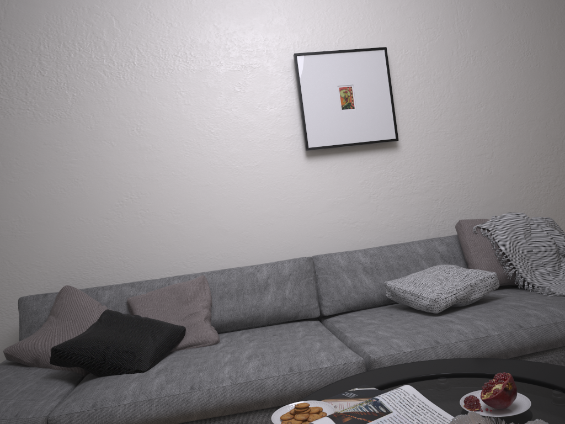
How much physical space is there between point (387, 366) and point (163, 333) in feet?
3.27

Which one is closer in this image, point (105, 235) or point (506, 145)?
point (105, 235)

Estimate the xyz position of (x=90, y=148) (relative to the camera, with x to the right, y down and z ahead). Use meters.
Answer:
(-1.18, -0.36, 2.73)

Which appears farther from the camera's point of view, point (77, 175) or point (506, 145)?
point (506, 145)

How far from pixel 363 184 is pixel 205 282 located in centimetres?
115

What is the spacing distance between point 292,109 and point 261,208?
0.62 m

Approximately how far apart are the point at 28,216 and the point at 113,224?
44 cm

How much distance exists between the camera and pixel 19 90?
2669 mm

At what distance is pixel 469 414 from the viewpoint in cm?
109

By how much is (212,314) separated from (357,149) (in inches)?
51.8

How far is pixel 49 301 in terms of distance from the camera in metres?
2.38

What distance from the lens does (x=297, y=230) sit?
2920mm

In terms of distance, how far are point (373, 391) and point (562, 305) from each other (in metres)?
1.12

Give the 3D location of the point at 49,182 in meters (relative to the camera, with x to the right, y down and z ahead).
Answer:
(-1.38, -0.17, 2.68)

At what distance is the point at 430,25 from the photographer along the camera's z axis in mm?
3100

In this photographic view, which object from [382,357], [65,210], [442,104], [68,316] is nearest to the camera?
[382,357]

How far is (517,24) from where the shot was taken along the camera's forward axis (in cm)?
321

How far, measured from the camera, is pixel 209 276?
2511mm

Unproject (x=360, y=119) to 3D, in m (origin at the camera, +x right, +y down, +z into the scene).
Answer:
(0.35, -0.56, 2.94)

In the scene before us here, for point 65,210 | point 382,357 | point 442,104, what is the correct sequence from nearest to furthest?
point 382,357 < point 65,210 < point 442,104

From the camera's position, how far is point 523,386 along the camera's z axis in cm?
133

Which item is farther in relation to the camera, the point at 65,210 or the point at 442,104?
the point at 442,104

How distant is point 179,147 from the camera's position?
9.22ft
